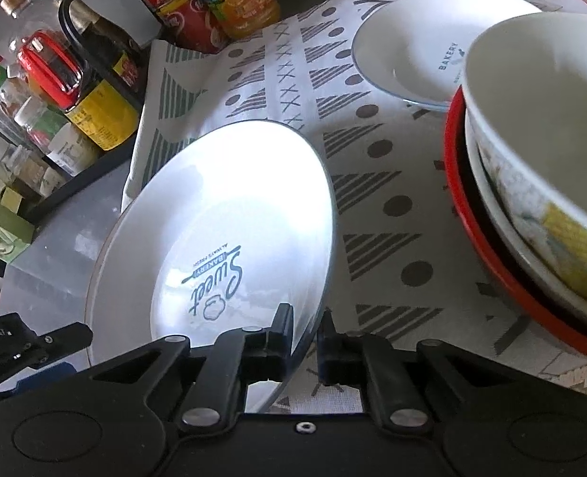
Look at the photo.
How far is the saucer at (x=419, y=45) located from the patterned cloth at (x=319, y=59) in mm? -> roughly 97 millimetres
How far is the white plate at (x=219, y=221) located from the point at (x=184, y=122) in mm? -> roughly 189 millimetres
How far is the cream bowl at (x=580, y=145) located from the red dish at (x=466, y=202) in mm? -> roughly 95 millimetres
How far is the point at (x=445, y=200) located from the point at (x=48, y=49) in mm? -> roughly 382 millimetres
